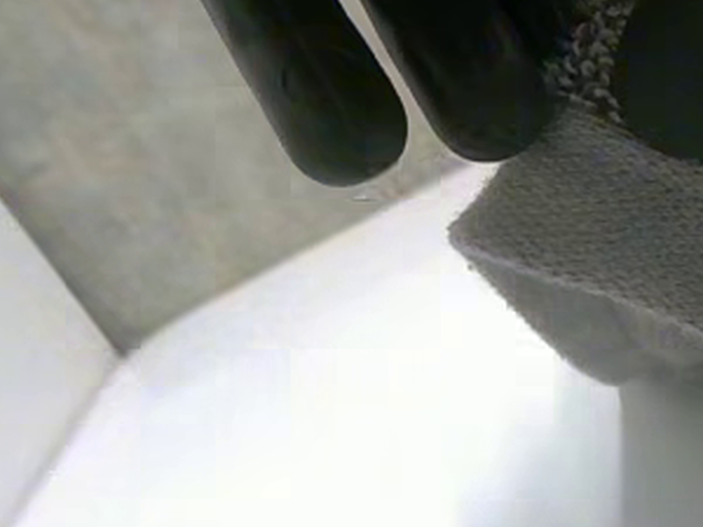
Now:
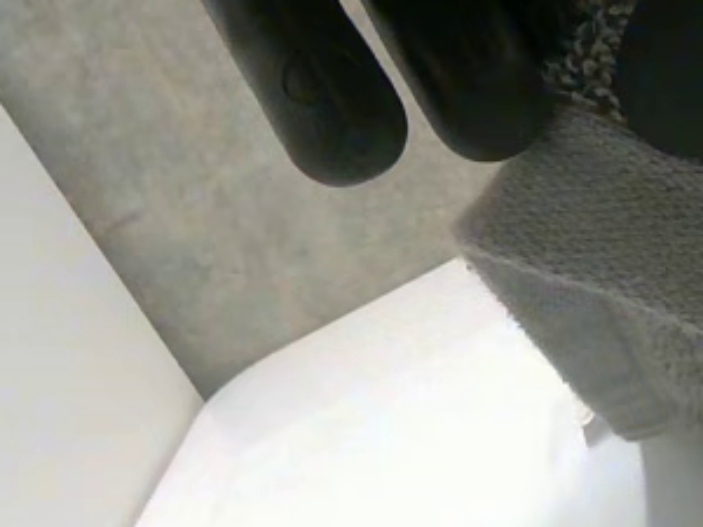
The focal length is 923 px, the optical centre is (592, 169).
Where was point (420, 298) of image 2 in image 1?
[348, 249]
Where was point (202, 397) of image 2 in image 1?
[119, 352]
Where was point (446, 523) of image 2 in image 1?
[356, 472]
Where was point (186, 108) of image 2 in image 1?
[94, 54]
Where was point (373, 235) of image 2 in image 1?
[299, 185]
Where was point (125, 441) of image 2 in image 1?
[33, 401]
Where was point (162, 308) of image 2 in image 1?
[77, 264]
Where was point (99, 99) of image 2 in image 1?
out of view
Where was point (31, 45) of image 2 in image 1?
out of view
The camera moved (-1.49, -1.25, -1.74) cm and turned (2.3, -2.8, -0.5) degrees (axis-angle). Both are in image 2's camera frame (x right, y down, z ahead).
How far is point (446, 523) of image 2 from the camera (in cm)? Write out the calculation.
In image 1: (356, 472)
Lens distortion: small
Without the rotation = (356, 472) rotated by (-2.3, 2.8, 0.5) degrees = (398, 508)
Shift in x = 398 − 446 = -48 px
Pixels from centre = 398 − 592 = -194 px
Depth = (focal length × move right − pixels from centre × move ahead) ÷ shift = (923 × (-1.49) − (-194) × (-1.74)) ÷ (-48) = (-1375.27 − 337.56) ÷ (-48) = -1712.83 ÷ (-48) = 35.7 cm
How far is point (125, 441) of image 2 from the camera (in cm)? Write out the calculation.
In image 1: (33, 401)
Lens distortion: too large to triangulate
Depth ≈ 54.6 cm
